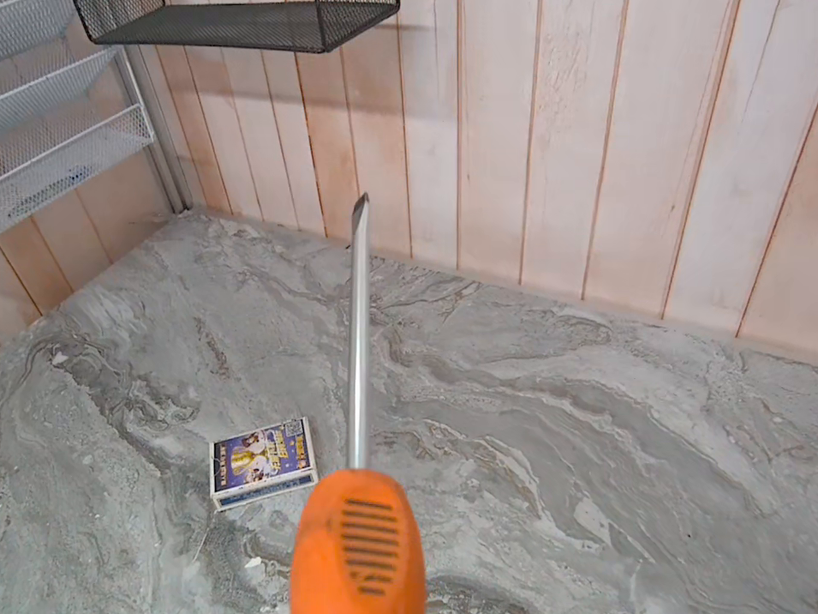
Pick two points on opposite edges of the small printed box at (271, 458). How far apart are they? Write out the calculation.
Actual span ≈ 8.7 cm
Edge pixels: (211, 476), (311, 447)
Span in pixels = √((311 - 211)² + (476 - 447)²) = 104 px
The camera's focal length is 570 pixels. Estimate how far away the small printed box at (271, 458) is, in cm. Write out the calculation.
Depth = focal length · actual span / span in pixels = 570 · 8.7 / 104 = 47.7 cm
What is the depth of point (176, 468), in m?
0.523
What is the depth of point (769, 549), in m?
0.379
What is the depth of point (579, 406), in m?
0.487
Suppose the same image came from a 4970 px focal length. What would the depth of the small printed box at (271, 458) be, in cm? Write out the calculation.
Depth = focal length · actual span / span in pixels = 4970 · 8.7 / 104 = 415.8 cm
